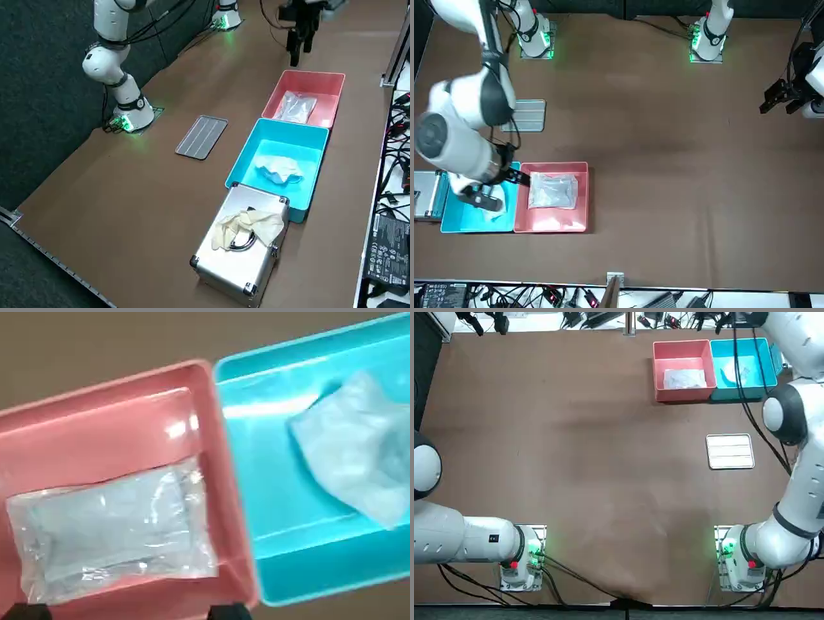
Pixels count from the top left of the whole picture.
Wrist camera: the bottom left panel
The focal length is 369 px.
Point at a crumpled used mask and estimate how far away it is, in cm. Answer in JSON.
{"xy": [365, 458], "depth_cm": 42.6}
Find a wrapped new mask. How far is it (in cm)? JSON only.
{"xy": [112, 534], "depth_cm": 42.1}
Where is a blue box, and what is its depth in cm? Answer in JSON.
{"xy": [273, 427], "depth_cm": 43.1}
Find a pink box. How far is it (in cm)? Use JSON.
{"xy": [75, 445], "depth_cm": 43.3}
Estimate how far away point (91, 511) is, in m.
0.419
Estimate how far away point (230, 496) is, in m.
0.359
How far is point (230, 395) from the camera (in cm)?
42.5
